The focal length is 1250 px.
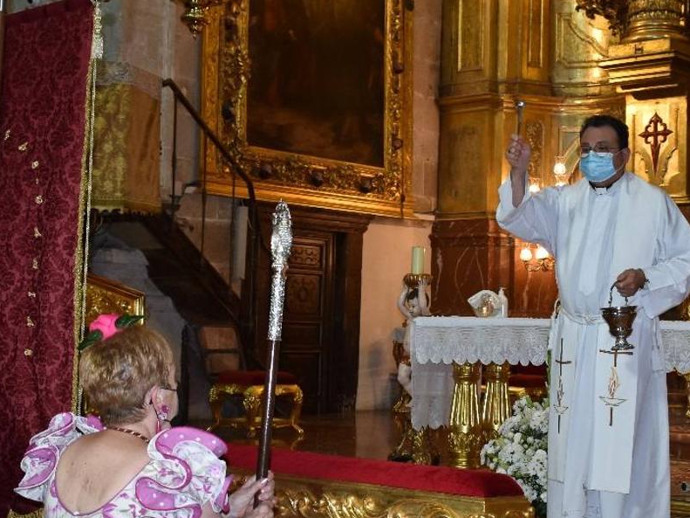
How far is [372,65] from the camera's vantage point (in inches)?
549

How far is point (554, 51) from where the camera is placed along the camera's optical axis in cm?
1443

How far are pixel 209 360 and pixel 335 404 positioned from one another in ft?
9.74

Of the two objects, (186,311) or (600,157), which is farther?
(186,311)

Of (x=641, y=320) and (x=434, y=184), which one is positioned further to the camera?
(x=434, y=184)

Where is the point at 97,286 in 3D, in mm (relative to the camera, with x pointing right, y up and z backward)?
(-1474, -166, -7456)

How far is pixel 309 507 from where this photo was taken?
472cm

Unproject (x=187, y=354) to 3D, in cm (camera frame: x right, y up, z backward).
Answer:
(-136, -82, -1080)

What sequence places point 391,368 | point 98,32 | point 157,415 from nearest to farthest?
1. point 157,415
2. point 98,32
3. point 391,368

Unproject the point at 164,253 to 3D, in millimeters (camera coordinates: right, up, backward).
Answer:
(-1576, 46, -10936)

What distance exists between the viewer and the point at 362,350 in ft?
44.5

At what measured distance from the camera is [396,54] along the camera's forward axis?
1419 cm

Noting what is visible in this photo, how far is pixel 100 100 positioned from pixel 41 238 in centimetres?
310

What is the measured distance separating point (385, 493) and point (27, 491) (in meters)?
1.92

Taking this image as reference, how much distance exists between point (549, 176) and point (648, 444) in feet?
30.9

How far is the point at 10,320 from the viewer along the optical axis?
16.7 ft

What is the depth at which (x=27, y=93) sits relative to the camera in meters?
5.05

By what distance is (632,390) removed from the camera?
16.6 ft

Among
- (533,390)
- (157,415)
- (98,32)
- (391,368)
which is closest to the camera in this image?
(157,415)

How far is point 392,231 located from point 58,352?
9.35m

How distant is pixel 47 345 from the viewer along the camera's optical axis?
497 centimetres

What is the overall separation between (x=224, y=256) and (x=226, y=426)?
81.6 inches
